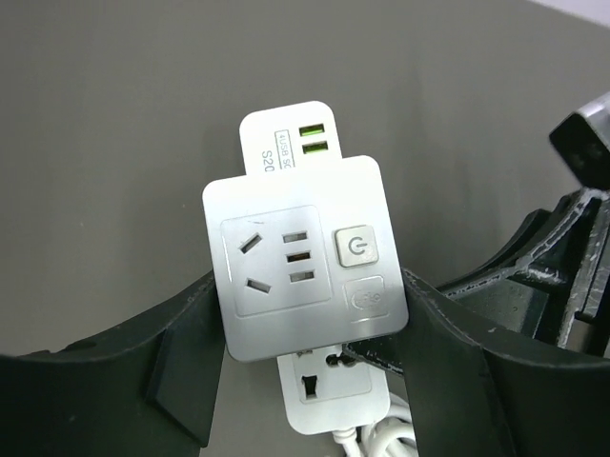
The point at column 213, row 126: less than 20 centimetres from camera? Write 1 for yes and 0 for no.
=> 0
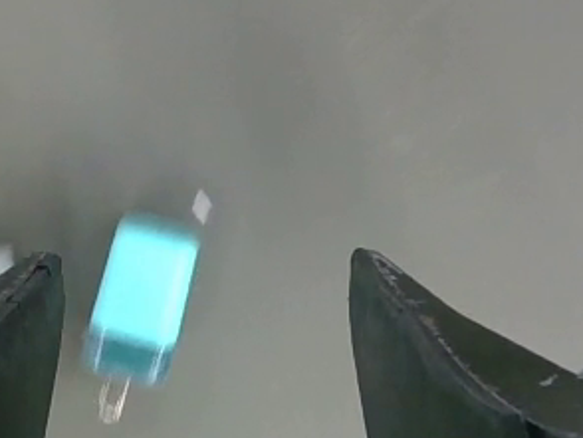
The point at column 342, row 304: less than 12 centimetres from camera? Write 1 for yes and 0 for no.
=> 0
